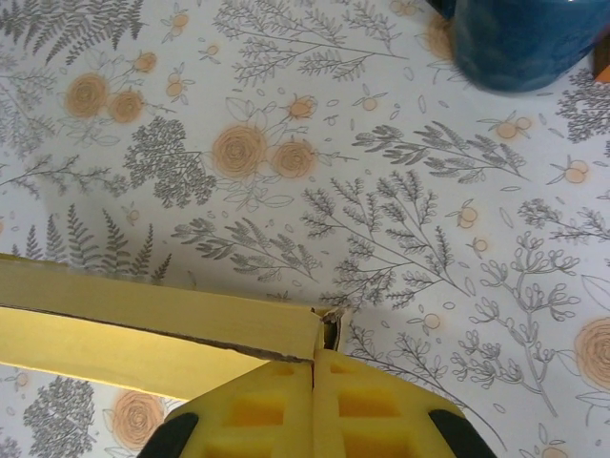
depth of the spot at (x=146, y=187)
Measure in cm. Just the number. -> 27.7
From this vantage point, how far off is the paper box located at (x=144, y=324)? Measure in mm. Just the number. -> 100
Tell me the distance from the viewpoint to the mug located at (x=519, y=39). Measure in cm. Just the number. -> 18.7
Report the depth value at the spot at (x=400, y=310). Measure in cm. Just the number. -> 22.8
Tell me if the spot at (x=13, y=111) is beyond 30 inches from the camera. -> no
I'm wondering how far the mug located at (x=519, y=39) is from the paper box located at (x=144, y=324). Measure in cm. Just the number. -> 21.3
